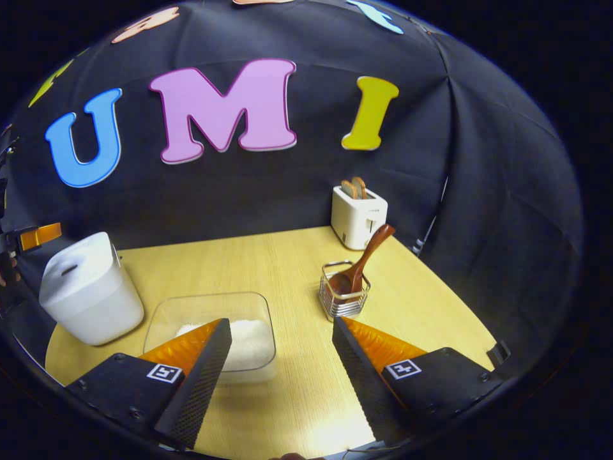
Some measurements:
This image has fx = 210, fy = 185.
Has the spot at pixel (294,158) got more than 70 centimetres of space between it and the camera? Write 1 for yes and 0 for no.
0

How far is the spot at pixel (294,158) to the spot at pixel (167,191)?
Approximately 37.8 centimetres

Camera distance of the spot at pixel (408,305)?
Approximately 41.0 centimetres

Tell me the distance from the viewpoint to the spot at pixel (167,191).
Approximately 46.7 centimetres

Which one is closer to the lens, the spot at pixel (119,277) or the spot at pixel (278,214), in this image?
The spot at pixel (119,277)

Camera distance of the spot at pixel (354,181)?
Approximately 68.8 centimetres

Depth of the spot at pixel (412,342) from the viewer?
Approximately 31.4 centimetres

